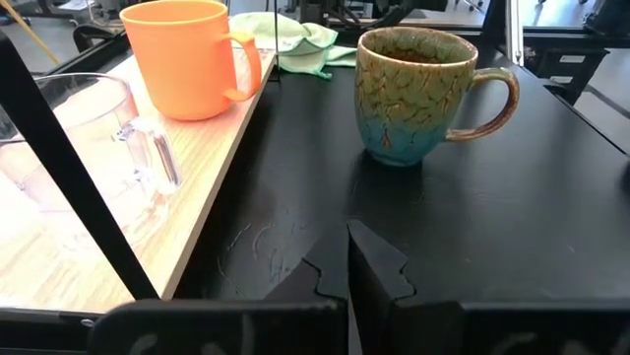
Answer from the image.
### For the log: distance between the spot at pixel [484, 107] and the mug at [418, 94]? A rough figure will do. Write numbers in words.
nine inches

### farther from camera: the mug at [418, 94] or the spot at pixel [535, 82]?
the spot at pixel [535, 82]

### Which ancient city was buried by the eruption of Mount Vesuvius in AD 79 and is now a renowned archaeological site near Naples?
The city was Pompeii.

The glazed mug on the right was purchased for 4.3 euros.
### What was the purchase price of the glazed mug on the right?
4.3 euros

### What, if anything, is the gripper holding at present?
The gripper is not holding anything.

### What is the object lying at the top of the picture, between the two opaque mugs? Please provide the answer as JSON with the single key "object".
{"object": "cloth"}

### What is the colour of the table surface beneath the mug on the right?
Black

